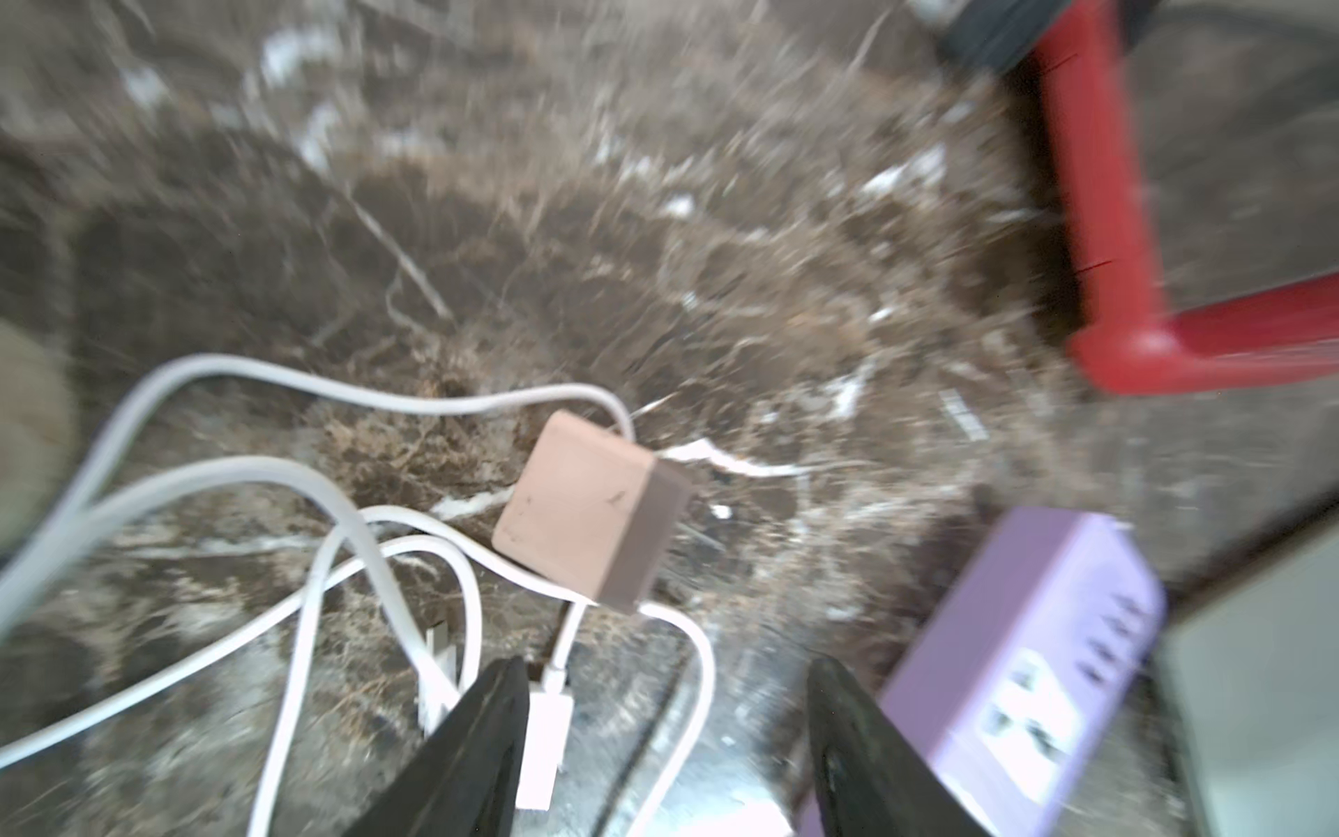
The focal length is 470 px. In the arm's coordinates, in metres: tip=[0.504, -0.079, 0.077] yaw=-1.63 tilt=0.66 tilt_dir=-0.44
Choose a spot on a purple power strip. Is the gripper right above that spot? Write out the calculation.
Purple power strip: pixel (1011, 678)
Spot straight below the gripper: (610, 606)
Error right in the image ~ 0.135 m
Error up in the image ~ -0.025 m
Image right, in the arm's axes = (cos(yaw), sin(yaw)) = (cos(-1.63), sin(-1.63)) = (-0.059, -0.998)
Image up, in the arm's axes = (-sin(yaw), cos(yaw)) = (0.998, -0.059)
Move = error right * image right + error up * image up = 0.135 * (-0.059, -0.998) + (-0.025) * (0.998, -0.059) = (-0.033, -0.133) m
Target = tip + move = (0.504, -0.079) + (-0.033, -0.133) = (0.471, -0.212) m
Length of the move = sqrt((-0.033)**2 + (-0.133)**2) = 0.137 m
Lined up (within 0.02 m)? 0.137 >= 0.02, so no
